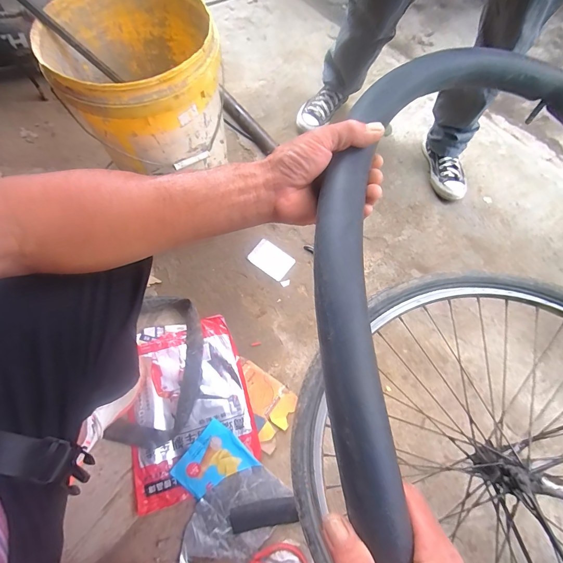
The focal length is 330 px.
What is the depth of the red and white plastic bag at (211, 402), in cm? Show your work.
Edges: (169, 326), (169, 506)
Real size ≈ 36.6 cm
Size in pixels = 506 - 326 = 180 px
Distance = focal length · real size / size in pixels = 330 · 36.6 / 180 = 67.1 cm
